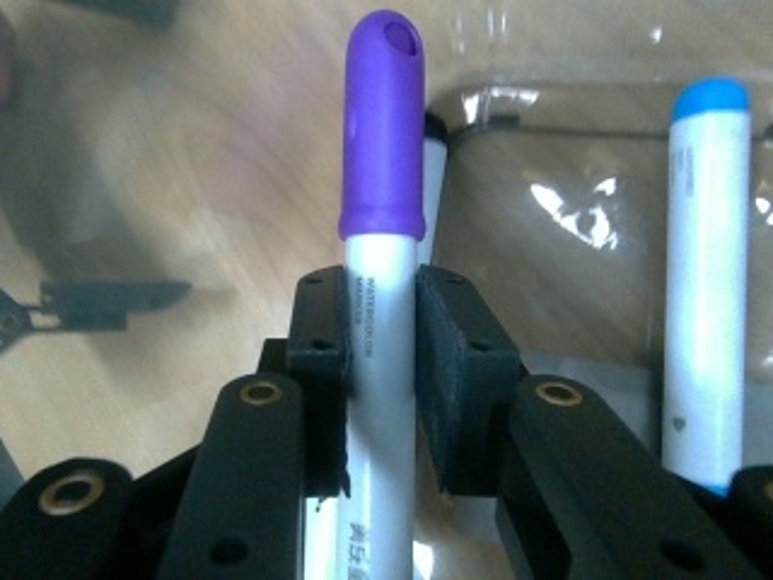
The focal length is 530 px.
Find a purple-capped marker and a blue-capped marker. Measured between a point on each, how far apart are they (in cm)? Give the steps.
Purple-capped marker: pixel (380, 206), depth ≈ 9.9 cm
Blue-capped marker: pixel (704, 264), depth ≈ 11.3 cm
Gap across the image ≈ 7.2 cm
Depth gap = 11.3 - 9.9 = 1.4 cm
Straight-line distance = √(gap across the image² + depth gap²) = √(7.2² + 1.4²) = 7.3 cm
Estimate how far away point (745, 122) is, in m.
0.115
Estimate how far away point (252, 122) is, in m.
0.171
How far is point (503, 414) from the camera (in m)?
0.074
